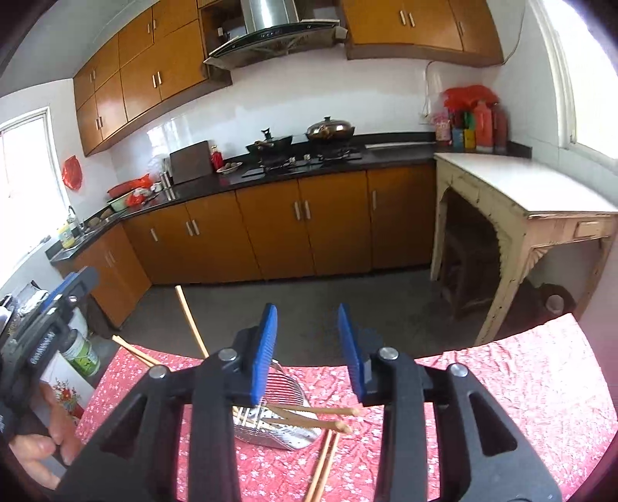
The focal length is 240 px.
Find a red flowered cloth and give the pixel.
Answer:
(501, 385)

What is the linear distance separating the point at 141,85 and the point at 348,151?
1.656 m

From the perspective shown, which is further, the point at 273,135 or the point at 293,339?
the point at 273,135

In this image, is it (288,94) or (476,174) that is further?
(288,94)

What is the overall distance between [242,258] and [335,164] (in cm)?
86.5

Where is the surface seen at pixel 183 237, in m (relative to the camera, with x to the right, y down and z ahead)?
(-0.888, -0.102, 1.523)

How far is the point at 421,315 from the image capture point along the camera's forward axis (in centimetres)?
118.0

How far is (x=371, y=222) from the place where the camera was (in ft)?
4.423

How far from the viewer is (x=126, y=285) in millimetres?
1538

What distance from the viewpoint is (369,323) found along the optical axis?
121.8 cm

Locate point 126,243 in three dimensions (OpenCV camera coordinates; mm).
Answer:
(-1532, -76, 1573)

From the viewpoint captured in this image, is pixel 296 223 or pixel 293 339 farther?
pixel 296 223

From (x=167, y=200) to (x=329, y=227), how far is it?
1127 millimetres

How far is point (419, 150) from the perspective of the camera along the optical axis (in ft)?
4.281

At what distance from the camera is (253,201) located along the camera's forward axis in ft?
4.396

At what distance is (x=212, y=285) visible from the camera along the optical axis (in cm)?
177.4

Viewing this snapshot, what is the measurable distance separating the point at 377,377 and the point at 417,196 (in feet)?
4.423

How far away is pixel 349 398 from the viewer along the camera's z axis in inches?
13.33
